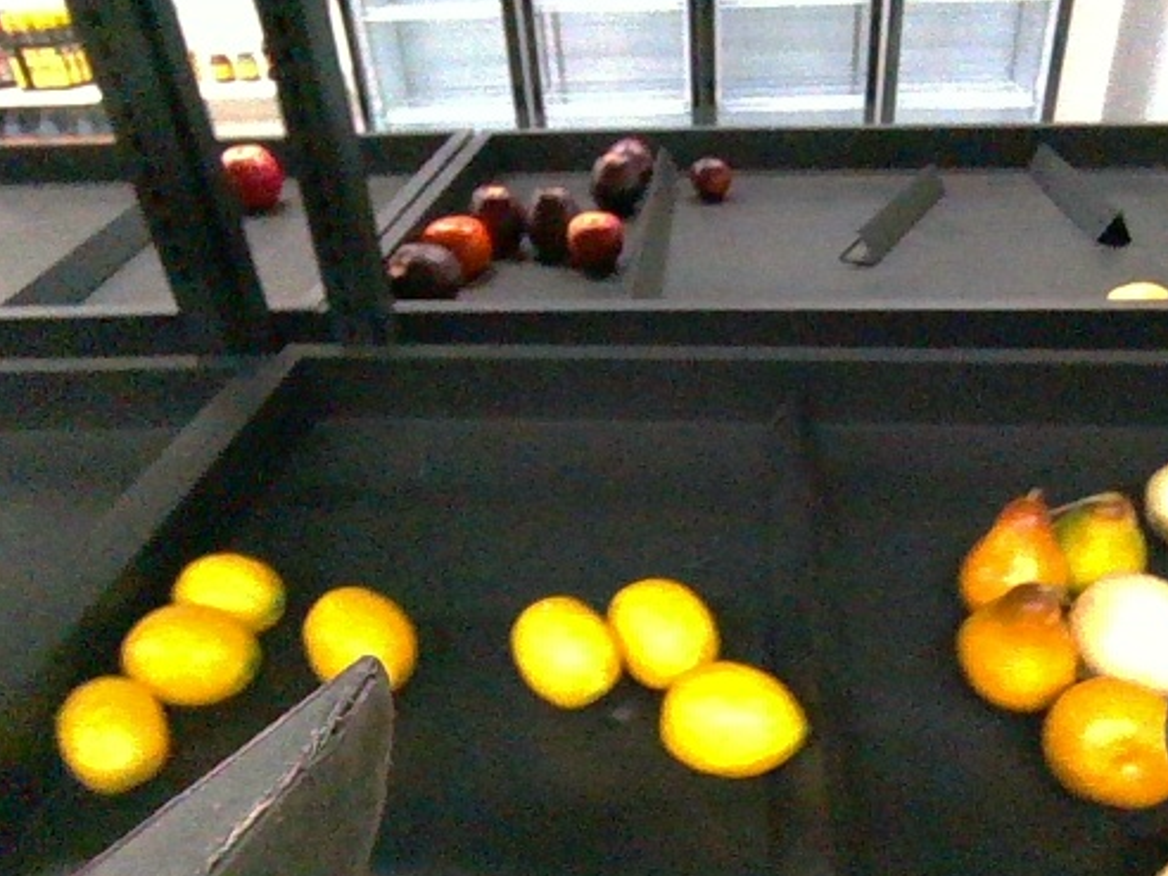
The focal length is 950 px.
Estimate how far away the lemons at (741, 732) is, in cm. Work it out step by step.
Actual size ≈ 8.0 cm
Edges: (683, 674), (777, 768)
Size in pixels = √((777 - 683)² + (768 - 674)²) = 133 px
Distance from the camera = focal length · actual size / size in pixels = 950 · 8.0 / 133 = 57.1 cm
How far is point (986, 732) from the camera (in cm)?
60.3
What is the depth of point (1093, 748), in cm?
53.0
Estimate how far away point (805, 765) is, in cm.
55.9
